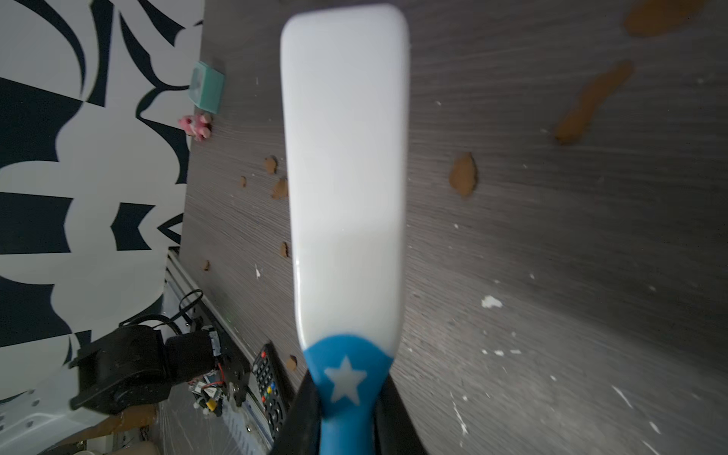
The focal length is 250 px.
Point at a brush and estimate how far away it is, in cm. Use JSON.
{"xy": [346, 177], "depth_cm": 6.0}
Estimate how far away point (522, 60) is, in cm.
14.9
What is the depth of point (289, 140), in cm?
6.3
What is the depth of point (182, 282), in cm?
54.0
